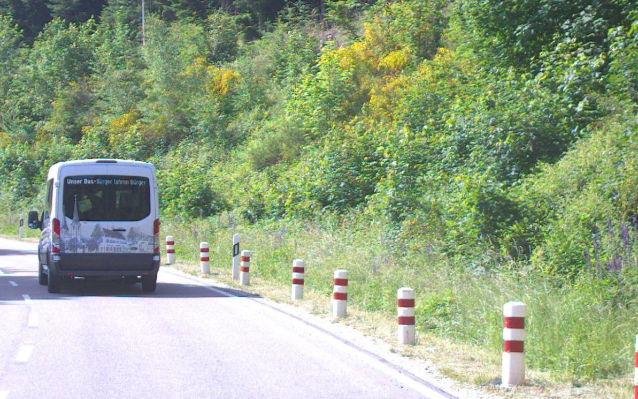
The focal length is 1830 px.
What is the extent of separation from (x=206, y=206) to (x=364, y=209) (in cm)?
1395

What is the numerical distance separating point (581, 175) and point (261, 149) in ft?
151

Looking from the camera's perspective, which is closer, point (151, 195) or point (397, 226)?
point (151, 195)

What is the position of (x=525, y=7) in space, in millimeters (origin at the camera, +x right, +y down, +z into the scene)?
(4522, -4164, 40239)

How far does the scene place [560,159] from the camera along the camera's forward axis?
110ft

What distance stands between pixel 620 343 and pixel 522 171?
547 inches

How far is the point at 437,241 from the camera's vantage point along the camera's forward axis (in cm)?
3279

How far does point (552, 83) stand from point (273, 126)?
139 ft

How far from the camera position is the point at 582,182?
30104mm

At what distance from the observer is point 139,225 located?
107 feet

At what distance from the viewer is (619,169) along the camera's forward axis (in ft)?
94.4

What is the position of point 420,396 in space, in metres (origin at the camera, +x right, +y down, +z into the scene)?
(0.86, 1.65, 15.40)

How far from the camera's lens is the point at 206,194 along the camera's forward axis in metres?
61.6

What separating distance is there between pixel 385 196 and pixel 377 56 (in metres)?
26.1

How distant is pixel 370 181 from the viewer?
47584mm

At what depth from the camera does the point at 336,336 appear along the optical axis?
74.1 ft

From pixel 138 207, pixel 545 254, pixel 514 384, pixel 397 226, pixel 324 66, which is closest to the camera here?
pixel 514 384

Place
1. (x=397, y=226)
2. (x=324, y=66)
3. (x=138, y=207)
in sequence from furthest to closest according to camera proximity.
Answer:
(x=324, y=66) > (x=397, y=226) > (x=138, y=207)

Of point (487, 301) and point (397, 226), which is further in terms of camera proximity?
point (397, 226)

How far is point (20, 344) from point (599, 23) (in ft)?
66.8

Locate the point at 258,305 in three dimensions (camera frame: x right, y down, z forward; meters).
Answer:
(-0.98, 1.69, 29.44)

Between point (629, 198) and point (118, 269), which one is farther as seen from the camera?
point (118, 269)

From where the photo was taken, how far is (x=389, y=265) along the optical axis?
32.1 metres
